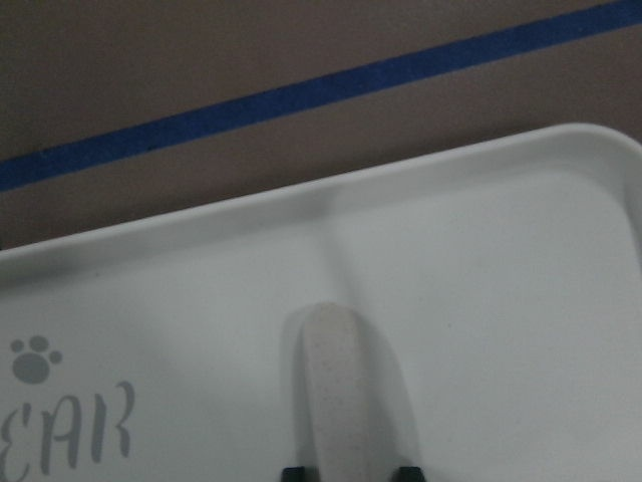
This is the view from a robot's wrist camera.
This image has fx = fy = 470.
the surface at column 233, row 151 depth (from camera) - 16.2 cm
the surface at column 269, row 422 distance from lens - 15.6 cm
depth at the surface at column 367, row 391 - 15.6 cm
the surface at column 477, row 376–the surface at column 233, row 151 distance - 11.4 cm
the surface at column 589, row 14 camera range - 16.8 cm
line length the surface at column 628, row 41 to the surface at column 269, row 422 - 18.5 cm
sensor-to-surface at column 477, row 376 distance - 15.9 cm
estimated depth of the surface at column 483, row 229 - 16.2 cm
